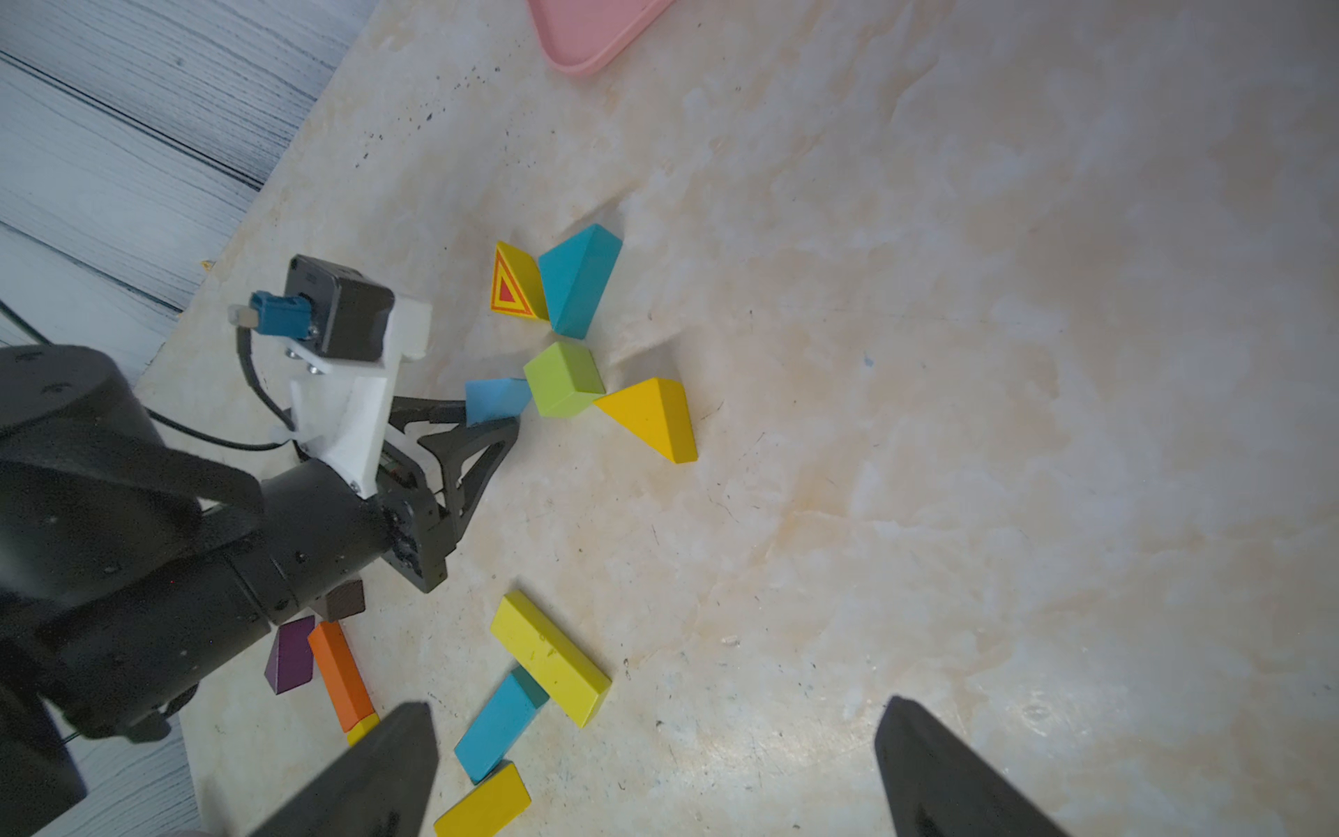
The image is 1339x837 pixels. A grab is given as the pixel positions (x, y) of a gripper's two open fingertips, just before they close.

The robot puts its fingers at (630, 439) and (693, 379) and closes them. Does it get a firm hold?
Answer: Yes

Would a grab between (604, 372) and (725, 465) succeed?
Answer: No

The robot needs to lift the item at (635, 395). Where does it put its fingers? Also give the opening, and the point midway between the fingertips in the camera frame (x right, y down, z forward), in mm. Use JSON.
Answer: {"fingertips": [[644, 449], [686, 363]], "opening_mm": 50, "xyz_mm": [2, -18, 254]}

